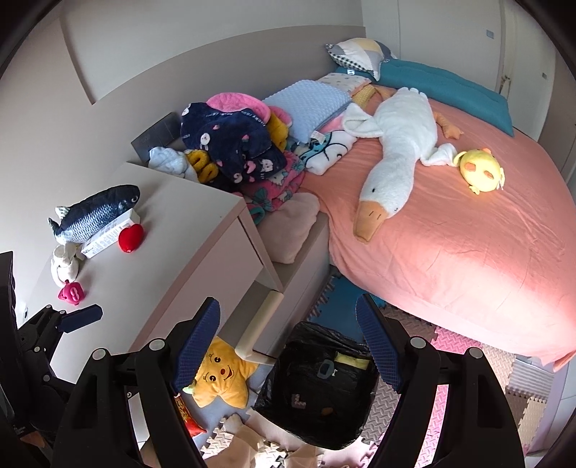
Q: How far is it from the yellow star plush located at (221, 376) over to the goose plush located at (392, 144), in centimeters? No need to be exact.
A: About 105 centimeters apart.
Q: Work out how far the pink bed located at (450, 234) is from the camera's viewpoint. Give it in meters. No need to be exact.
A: Maybe 0.52 meters.
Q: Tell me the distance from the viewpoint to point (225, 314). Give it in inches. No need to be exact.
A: Maybe 14 inches.
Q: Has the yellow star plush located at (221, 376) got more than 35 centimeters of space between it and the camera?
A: yes
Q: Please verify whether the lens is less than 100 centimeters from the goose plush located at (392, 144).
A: yes
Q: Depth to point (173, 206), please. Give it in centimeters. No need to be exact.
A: I'd say 31 centimeters.
